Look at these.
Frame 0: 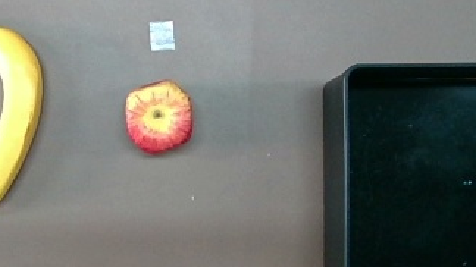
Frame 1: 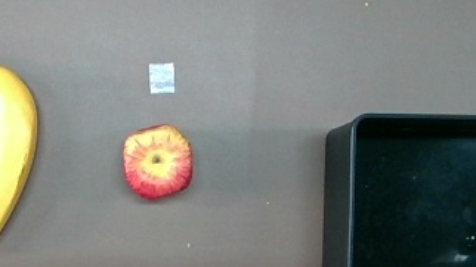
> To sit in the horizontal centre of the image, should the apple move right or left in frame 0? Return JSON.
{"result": "right"}
